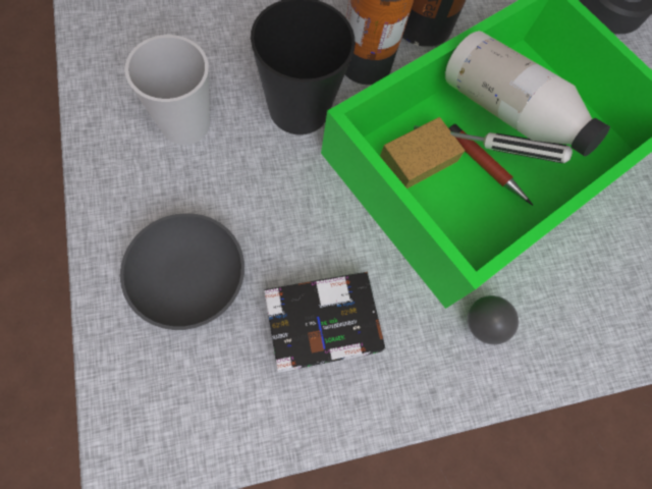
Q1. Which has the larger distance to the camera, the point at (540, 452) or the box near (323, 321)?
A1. The more distant is the point at (540, 452).

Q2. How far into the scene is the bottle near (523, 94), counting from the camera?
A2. Around 42.2 cm.

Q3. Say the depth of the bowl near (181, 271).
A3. Estimated at 44.6 cm.

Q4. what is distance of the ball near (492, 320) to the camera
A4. About 41.8 cm from the camera.

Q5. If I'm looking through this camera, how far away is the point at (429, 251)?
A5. I'd say 42.1 cm.

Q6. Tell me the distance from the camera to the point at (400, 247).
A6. The point at (400, 247) sits about 46.7 cm away.

